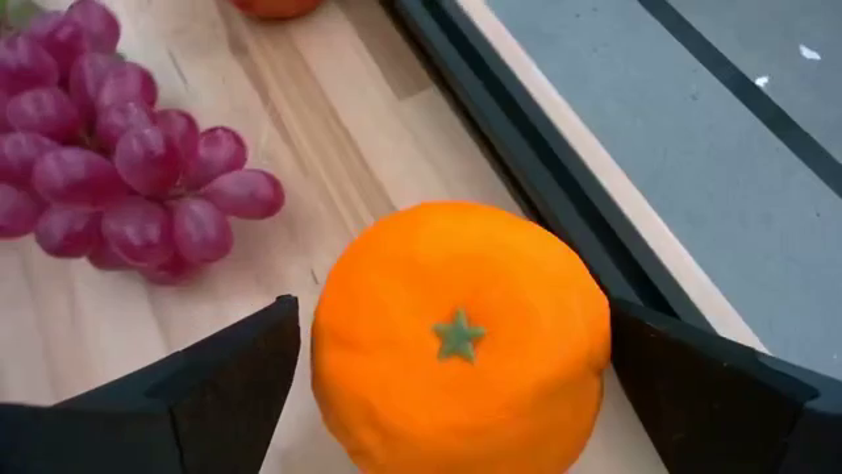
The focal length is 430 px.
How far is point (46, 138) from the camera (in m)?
0.12
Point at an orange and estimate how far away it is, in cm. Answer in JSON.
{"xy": [430, 412], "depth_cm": 8.0}
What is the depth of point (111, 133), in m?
0.12
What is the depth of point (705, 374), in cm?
7.4
